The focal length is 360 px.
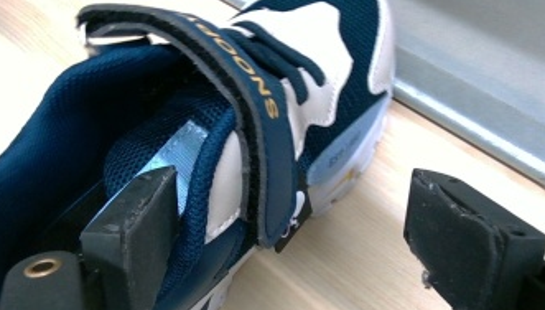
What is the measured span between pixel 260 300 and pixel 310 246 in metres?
0.03

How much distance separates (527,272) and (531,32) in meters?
0.20

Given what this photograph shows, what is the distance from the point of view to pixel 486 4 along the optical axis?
21.8 cm

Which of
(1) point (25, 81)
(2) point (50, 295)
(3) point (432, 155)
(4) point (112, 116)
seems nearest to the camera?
(2) point (50, 295)

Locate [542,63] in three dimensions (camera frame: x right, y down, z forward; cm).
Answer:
(14.7, -5.0, 20.0)

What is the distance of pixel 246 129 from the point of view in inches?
4.09

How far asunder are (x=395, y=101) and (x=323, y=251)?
0.299 ft

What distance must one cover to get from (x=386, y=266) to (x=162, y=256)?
11.8cm

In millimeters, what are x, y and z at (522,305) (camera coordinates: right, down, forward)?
(48, 29, 68)

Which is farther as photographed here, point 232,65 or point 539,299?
point 232,65

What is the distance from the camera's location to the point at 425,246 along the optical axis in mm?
93

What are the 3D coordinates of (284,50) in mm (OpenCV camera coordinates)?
(4, -38, 132)

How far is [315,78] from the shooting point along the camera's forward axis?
0.432ft

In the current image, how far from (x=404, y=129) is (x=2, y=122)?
226 millimetres

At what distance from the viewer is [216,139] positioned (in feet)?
0.35

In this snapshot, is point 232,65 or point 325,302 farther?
point 325,302

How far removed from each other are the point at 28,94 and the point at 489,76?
0.26 meters

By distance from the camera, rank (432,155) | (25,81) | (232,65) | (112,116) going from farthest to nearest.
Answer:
(25,81) > (432,155) > (112,116) > (232,65)

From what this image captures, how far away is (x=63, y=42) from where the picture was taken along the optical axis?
0.22 m

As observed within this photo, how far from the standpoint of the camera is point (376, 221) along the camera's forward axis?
17.2 centimetres

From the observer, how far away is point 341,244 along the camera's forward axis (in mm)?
168

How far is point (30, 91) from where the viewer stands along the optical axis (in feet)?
0.69

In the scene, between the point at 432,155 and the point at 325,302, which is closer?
the point at 325,302
